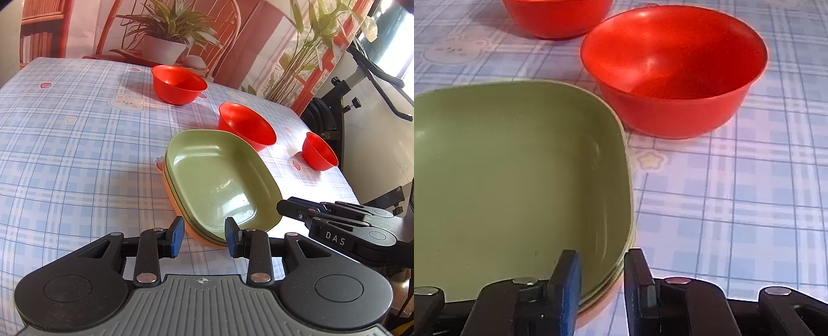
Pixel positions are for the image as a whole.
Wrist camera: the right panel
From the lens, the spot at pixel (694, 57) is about 0.335 metres away.
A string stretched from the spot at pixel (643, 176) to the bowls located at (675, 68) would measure 0.106 metres.
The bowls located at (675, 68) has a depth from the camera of 0.340 metres.
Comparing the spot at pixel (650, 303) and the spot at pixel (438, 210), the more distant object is the spot at pixel (438, 210).
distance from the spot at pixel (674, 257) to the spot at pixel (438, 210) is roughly 0.121 metres
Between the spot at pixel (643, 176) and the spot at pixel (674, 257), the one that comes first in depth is the spot at pixel (674, 257).
